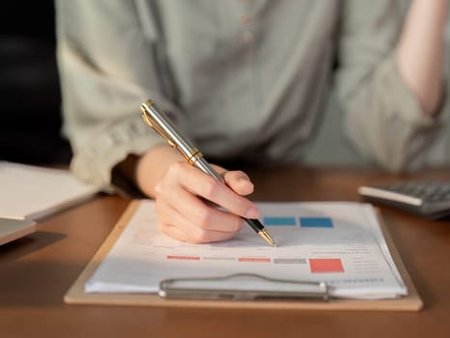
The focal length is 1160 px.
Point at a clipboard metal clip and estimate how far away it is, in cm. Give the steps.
Location: (241, 289)
Opposite edges: (160, 287), (328, 289)
Apparent size = √((328 - 160)² + (289 - 287)²) = 168 px
Real size ≈ 10.9 cm
Distance from the camera = focal length · real size / apparent size = 1160 · 10.9 / 168 = 75.3 cm
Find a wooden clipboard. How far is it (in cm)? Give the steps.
Location: (275, 305)
Opposite edges: (75, 282), (417, 294)
Apparent size = √((417 - 75)² + (294 - 282)²) = 342 px
Real size ≈ 22.2 cm
Distance from the camera = focal length · real size / apparent size = 1160 · 22.2 / 342 = 75.3 cm
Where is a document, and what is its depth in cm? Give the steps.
Location: (296, 252)
Opposite edges: (105, 258), (386, 249)
Apparent size = √((386 - 105)² + (258 - 249)²) = 281 px
Real size ≈ 20.2 cm
Distance from the camera = focal length · real size / apparent size = 1160 · 20.2 / 281 = 83.4 cm
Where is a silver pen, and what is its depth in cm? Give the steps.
Location: (189, 153)
Opposite edges: (143, 102), (274, 245)
Apparent size = √((274 - 143)² + (245 - 102)²) = 194 px
Real size ≈ 14.8 cm
Distance from the camera = focal length · real size / apparent size = 1160 · 14.8 / 194 = 88.5 cm
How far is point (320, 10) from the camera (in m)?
1.326
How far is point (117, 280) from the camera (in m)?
0.768
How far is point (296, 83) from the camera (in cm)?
133.5
